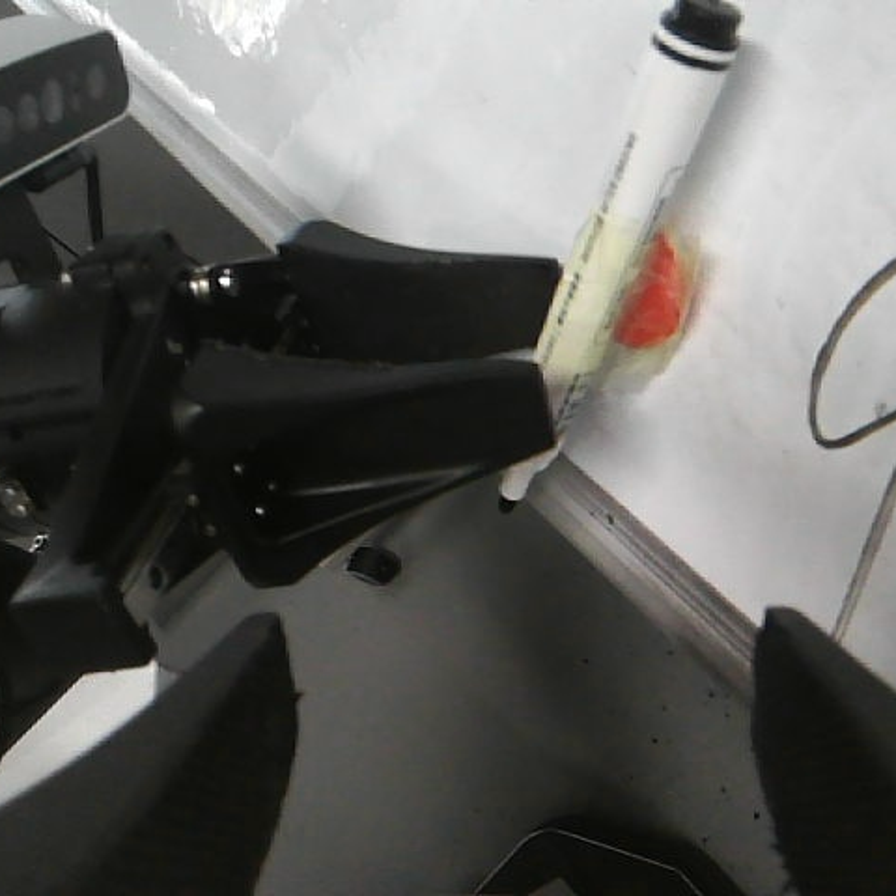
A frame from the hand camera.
Operator: Looking at the image, how far left or right of the fingertips is the marker located at (689, 56) (cm)?
Robot: Right by 3.1 centimetres.
Operator: I want to know how far the marker located at (689, 56) is from the camera. Measure in cm.
Robot: Approx. 16.6 centimetres.
Operator: tell me up or down in the wrist image to point at the marker located at (689, 56)
Robot: Up.
